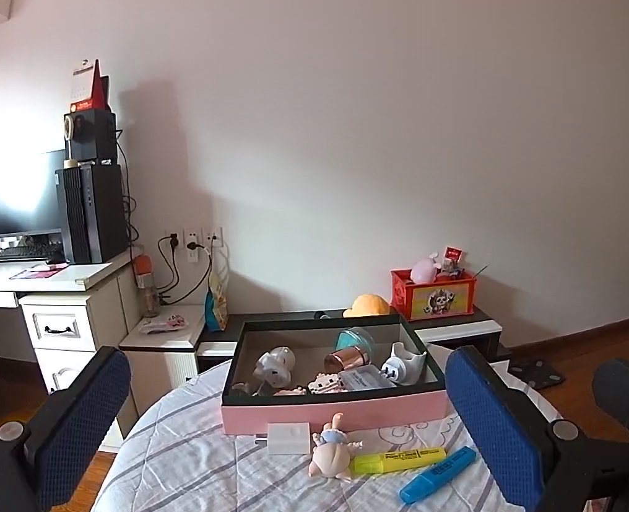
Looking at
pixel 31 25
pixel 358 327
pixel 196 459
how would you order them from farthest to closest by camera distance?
pixel 31 25 → pixel 358 327 → pixel 196 459

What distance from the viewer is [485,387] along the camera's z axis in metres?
0.087

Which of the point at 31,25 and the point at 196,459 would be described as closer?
the point at 196,459

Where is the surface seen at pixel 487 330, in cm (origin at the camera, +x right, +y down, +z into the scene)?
(69.1, 29.9, 138.9)

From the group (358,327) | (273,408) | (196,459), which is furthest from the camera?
(358,327)

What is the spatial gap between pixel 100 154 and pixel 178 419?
3.948ft

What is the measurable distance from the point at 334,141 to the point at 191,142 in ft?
2.013

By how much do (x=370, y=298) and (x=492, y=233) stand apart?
75.2cm

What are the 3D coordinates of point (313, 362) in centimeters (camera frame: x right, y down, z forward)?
(0.0, 17.6, 61.8)

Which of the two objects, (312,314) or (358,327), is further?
(312,314)

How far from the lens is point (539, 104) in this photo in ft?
5.275

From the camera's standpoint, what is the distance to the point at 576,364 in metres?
1.677

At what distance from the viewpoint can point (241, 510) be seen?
12.23 inches

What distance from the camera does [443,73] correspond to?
1.548 meters

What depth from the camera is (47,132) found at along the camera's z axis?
1436mm

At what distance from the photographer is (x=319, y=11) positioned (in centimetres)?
144.9

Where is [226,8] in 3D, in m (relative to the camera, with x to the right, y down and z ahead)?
(-0.373, -1.100, 1.411)

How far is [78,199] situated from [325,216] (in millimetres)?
1004

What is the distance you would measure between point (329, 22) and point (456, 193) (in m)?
0.967

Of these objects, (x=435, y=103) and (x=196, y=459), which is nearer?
(x=196, y=459)

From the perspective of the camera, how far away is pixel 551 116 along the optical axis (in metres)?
1.625

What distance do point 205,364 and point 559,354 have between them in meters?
1.874

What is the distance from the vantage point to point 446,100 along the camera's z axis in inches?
61.93
